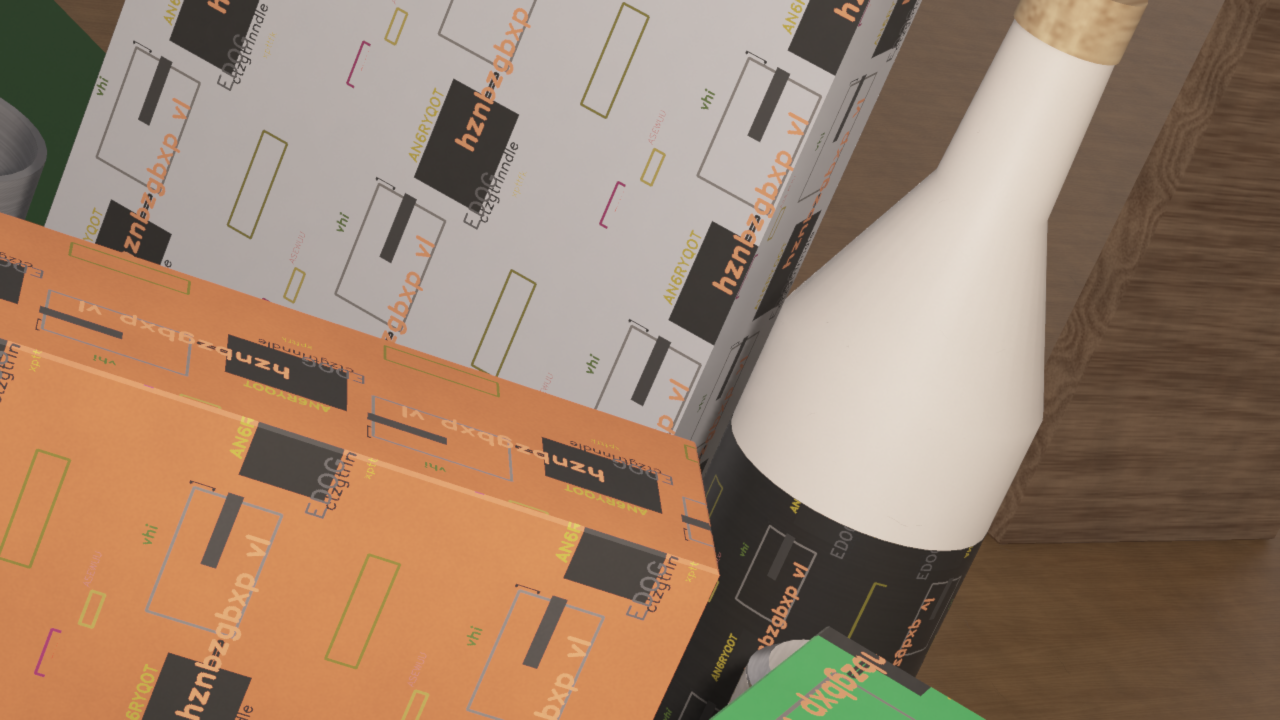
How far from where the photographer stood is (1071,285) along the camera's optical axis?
4.151 metres

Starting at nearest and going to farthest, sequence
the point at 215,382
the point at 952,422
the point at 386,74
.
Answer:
the point at 215,382
the point at 952,422
the point at 386,74

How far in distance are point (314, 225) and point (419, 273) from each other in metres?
0.035

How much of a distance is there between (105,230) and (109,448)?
0.335 meters

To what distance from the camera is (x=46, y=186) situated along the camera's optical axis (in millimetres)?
1288

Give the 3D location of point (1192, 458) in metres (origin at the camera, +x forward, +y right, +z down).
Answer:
(3.503, 0.551, 0.098)

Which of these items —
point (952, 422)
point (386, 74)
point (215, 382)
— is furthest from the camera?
point (386, 74)

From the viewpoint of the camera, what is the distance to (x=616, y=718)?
72.9 cm

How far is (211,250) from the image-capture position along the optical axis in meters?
1.009

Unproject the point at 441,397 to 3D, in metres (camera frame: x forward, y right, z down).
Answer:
(0.737, -0.042, 0.008)

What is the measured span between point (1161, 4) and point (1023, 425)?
4669 mm

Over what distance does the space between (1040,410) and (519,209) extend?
15.4 centimetres

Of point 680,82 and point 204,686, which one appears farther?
point 680,82

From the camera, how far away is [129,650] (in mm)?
714

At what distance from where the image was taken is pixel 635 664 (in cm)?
72.3

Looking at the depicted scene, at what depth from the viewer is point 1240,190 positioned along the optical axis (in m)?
3.299

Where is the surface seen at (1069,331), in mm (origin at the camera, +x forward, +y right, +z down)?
(3331, 407, -27)

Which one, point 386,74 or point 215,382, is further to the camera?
point 386,74

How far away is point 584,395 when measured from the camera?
97.4cm

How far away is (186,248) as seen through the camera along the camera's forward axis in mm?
1012

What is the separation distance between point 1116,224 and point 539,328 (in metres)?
2.368

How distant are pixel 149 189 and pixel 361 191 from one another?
0.225 ft

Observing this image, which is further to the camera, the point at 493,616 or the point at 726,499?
the point at 726,499
